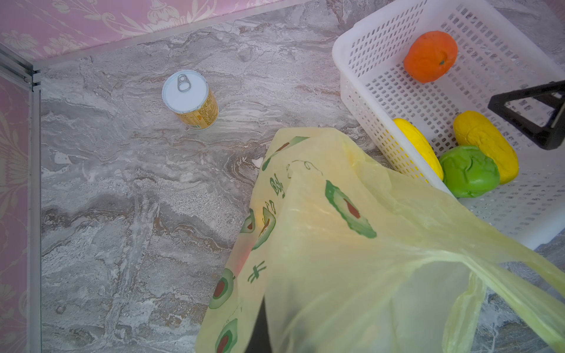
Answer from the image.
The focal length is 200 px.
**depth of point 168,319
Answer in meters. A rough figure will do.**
I'd say 0.30 meters.

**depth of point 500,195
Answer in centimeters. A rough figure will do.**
That's 32 centimeters.

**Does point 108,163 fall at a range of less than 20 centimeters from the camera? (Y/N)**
N

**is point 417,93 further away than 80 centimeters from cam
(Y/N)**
N

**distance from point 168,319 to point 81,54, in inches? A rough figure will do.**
I get 20 inches.

